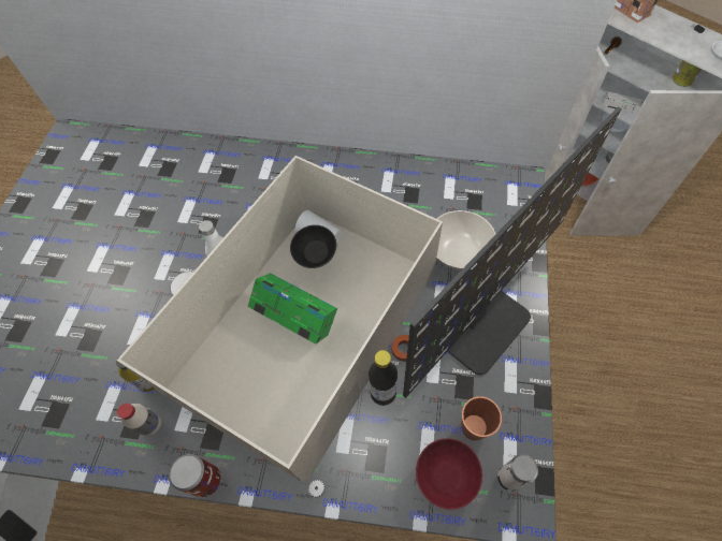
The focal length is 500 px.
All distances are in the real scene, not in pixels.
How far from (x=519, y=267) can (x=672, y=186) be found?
4.113ft

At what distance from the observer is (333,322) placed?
1.251m

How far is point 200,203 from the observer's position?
57.36 inches

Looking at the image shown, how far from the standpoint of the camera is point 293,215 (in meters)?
1.361

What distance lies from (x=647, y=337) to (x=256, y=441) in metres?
1.668

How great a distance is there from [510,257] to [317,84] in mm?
738

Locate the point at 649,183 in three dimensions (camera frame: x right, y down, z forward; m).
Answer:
(1.143, -0.347, 1.933)

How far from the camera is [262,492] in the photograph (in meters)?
1.069

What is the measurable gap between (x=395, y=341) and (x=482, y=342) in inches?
8.27

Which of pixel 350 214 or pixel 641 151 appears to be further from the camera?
pixel 641 151

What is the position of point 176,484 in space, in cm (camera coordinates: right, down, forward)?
(-34.5, 40.3, 97.0)

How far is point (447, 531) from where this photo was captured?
3.321ft

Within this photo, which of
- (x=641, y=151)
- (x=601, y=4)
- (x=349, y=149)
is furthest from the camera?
(x=641, y=151)

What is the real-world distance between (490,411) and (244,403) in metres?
0.550

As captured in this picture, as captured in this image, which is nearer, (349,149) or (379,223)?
(379,223)

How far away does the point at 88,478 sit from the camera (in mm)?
1102

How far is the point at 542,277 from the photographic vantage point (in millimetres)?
1291

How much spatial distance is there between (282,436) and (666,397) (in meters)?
1.561

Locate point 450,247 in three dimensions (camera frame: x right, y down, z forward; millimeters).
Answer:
(242, -62, 1344)

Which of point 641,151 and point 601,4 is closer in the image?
point 601,4

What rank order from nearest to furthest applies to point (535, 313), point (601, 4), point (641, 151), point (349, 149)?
1. point (601, 4)
2. point (535, 313)
3. point (349, 149)
4. point (641, 151)

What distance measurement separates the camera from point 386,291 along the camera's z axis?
50.69 inches

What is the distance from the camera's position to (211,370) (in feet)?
3.950
